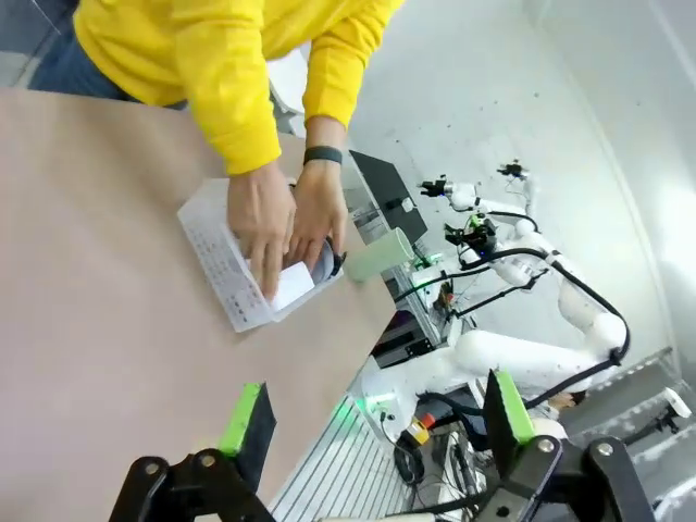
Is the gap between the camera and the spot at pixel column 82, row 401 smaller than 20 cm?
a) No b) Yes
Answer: a) No
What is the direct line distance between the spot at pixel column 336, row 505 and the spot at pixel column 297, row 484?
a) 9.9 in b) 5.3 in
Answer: b) 5.3 in
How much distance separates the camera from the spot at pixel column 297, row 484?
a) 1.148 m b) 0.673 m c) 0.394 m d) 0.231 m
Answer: b) 0.673 m
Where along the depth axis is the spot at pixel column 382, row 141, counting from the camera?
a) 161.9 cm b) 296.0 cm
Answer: b) 296.0 cm
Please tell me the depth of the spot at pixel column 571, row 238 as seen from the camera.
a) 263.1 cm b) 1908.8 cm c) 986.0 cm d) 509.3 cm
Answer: a) 263.1 cm
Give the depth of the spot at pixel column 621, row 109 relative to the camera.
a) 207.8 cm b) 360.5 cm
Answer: a) 207.8 cm
